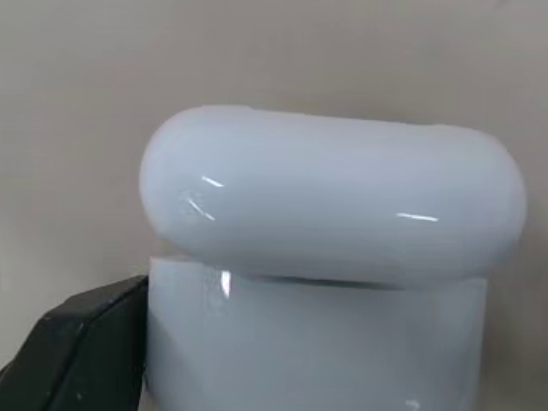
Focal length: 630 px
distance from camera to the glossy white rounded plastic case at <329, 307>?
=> 8.5 cm.
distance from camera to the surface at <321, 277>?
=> 8.0 cm.
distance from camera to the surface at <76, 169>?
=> 10.0 cm.
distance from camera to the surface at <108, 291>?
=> 8.9 cm.
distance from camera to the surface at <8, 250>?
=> 10.0 cm.
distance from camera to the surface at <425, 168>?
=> 7.6 cm.
